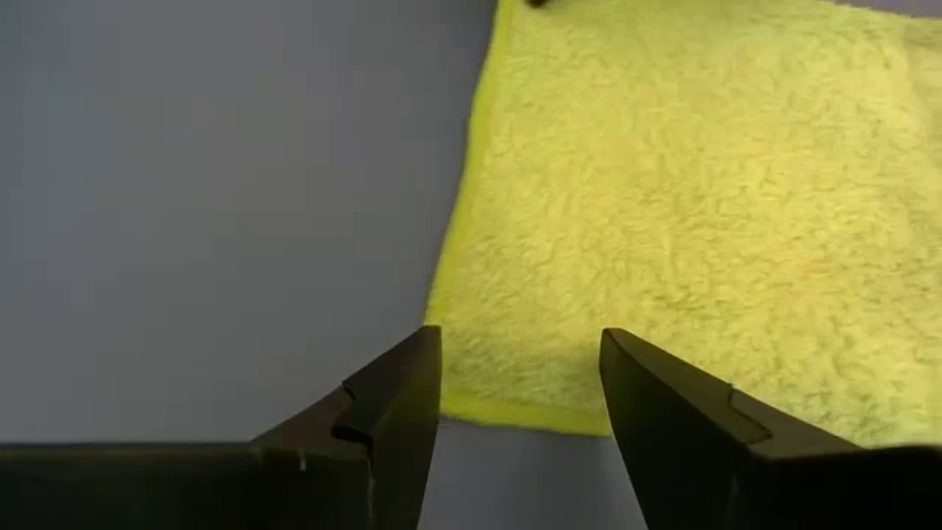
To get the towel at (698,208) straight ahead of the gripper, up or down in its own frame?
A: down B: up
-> B
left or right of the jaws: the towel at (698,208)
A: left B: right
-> B
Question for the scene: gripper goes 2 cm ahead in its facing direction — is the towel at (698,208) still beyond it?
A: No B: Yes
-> B
